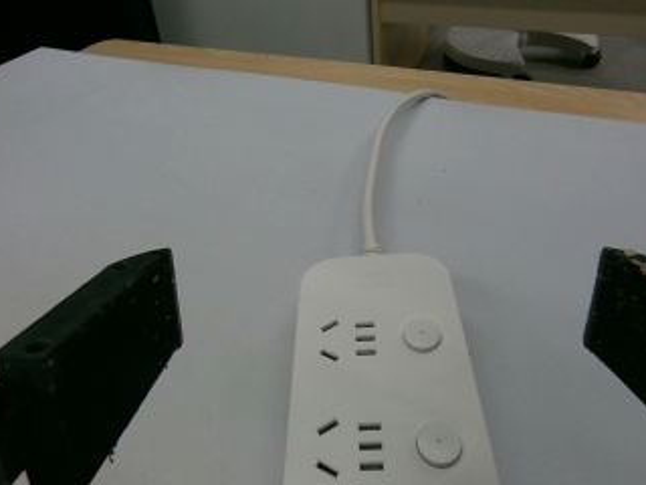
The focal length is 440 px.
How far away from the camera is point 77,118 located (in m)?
0.429

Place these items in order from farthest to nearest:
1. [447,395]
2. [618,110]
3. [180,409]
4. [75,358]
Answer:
[618,110] → [180,409] → [447,395] → [75,358]

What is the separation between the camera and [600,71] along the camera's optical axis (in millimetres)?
1411

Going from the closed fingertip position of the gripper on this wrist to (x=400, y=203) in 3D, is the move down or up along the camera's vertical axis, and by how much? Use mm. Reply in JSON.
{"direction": "up", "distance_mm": 31}

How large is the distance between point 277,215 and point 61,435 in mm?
225

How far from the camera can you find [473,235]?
0.249 meters

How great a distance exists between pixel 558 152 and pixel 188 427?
0.284 meters

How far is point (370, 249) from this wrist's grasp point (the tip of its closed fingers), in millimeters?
109

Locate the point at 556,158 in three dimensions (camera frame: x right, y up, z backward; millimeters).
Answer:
(160, 57, -294)

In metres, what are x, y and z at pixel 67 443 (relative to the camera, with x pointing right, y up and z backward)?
(-0.036, -0.029, -0.063)

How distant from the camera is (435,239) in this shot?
0.250 metres

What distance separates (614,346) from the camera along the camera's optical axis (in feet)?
0.273

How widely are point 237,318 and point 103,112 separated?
0.311 metres

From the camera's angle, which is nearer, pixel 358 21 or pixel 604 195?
pixel 604 195

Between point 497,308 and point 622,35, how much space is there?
3.906ft

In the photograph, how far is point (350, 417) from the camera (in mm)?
150

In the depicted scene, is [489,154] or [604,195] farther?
[489,154]

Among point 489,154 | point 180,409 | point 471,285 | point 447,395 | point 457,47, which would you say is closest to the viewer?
point 447,395

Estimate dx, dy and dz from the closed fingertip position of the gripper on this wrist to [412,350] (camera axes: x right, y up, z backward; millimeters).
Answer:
(21, -35, -54)

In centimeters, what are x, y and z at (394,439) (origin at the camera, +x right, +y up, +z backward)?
(2.4, -6.5, -14.3)

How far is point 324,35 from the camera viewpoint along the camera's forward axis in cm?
136.3

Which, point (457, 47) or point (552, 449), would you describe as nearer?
point (552, 449)

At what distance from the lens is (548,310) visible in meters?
0.206

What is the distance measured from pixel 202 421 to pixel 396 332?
91 mm

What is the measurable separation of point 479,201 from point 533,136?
0.090 m

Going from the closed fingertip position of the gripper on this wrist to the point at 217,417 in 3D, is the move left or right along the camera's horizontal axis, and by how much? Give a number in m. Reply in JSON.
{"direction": "left", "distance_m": 0.058}

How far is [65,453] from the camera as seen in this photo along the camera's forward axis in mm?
63
